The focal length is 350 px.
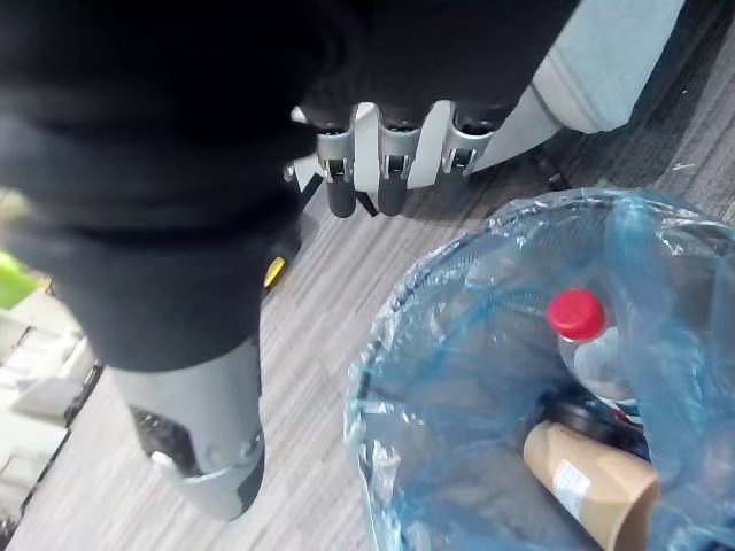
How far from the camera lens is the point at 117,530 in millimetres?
1159

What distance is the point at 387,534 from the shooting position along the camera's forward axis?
19.3cm

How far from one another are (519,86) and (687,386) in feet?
0.544

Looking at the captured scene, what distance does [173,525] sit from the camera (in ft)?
2.985

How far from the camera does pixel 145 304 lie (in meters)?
0.061

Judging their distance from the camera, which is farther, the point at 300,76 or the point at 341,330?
the point at 341,330

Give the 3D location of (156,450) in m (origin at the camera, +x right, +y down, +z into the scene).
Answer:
(-0.063, 0.052, 0.109)

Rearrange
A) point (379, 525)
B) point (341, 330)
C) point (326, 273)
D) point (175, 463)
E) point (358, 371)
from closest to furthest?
1. point (175, 463)
2. point (379, 525)
3. point (358, 371)
4. point (341, 330)
5. point (326, 273)

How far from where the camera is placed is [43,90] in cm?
3.6

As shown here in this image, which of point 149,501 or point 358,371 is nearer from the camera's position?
point 358,371

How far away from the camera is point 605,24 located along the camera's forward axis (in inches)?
11.96

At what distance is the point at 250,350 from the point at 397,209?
0.483 ft

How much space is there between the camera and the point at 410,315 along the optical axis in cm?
24.5

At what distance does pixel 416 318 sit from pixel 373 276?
59.4 centimetres

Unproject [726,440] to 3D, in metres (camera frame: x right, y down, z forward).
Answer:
(0.150, 0.062, 0.137)

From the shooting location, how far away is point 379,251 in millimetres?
877

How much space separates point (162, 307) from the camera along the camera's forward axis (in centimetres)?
6.2

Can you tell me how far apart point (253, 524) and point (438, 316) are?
0.678 m

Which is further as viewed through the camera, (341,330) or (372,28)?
(341,330)

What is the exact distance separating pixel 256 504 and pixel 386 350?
65.1 centimetres

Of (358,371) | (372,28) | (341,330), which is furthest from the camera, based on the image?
(341,330)

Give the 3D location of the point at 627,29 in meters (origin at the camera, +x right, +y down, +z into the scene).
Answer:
(0.251, -0.241, 0.318)

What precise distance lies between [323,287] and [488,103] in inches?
37.62
